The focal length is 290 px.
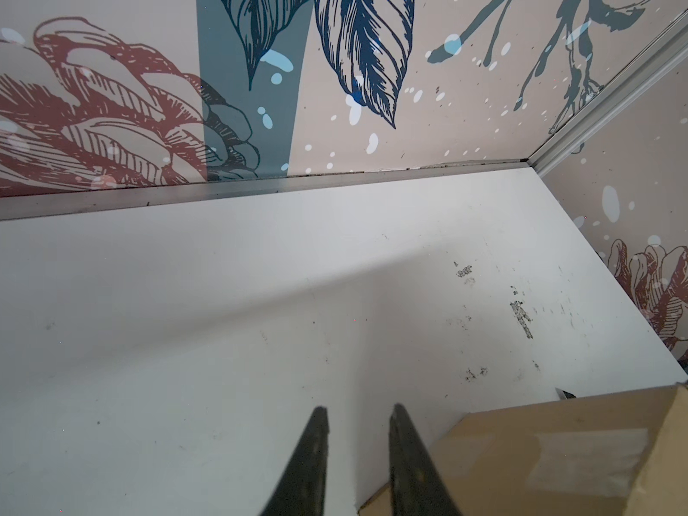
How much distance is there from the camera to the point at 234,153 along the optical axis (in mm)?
305

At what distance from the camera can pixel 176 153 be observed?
0.279 metres

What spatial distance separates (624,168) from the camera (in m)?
0.502

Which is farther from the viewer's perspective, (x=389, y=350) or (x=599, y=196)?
(x=599, y=196)

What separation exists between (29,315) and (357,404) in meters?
0.235

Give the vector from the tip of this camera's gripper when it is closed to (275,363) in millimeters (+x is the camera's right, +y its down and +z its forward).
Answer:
(-58, 30, 142)

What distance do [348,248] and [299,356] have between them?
118 millimetres

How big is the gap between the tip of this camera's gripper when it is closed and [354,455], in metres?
0.161

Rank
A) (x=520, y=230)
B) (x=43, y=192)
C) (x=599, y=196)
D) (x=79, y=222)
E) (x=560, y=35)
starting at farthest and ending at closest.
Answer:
1. (x=599, y=196)
2. (x=520, y=230)
3. (x=560, y=35)
4. (x=43, y=192)
5. (x=79, y=222)

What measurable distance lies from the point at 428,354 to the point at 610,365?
0.298 metres

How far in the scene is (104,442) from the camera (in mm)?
184

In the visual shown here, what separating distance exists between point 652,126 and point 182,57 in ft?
2.274

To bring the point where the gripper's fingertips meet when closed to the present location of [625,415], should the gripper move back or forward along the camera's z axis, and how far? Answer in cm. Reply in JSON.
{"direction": "forward", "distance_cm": 4.7}

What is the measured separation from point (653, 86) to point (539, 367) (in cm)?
49.6

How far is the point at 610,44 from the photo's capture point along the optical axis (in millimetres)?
399

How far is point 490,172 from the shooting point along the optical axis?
1.647 feet

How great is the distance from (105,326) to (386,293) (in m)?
0.232

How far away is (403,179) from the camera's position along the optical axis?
16.46 inches

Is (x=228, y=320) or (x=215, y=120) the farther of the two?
(x=215, y=120)

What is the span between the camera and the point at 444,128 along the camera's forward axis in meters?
0.420

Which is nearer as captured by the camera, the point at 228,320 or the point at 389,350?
the point at 228,320

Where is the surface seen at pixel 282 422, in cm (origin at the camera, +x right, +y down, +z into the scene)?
(-4.5, 11.4, 22.0)

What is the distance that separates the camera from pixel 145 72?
0.719 ft

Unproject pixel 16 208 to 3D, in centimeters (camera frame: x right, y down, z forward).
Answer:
(-25.2, -3.6, 23.5)

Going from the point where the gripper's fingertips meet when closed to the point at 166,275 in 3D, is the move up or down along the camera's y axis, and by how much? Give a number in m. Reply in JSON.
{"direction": "up", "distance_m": 0.036}

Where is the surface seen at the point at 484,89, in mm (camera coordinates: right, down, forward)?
(193, -217, 383)

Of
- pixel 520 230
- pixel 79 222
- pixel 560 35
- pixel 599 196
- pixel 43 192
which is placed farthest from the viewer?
pixel 599 196
